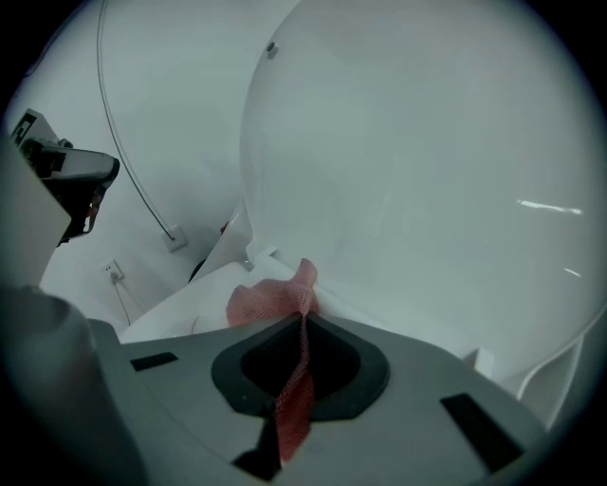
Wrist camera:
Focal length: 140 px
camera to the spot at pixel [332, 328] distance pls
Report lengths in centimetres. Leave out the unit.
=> 7.9
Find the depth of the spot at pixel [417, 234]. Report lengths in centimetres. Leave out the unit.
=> 7.8
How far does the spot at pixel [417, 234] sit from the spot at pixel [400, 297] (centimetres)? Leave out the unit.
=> 4.7
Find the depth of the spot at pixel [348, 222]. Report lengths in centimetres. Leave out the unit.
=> 11.2
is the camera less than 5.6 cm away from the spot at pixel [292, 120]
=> nope
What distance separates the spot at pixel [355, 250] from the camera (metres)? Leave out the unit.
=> 0.113
